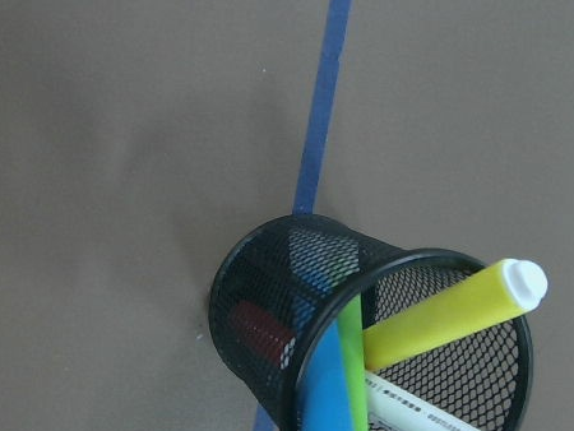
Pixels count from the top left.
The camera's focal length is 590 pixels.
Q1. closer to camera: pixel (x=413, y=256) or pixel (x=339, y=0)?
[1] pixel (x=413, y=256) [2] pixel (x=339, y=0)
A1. 1

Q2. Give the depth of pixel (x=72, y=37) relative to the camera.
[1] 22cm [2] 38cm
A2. 1

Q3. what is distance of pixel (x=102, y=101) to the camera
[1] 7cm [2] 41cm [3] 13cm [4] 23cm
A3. 4

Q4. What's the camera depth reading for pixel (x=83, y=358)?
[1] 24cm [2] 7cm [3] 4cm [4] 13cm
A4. 1

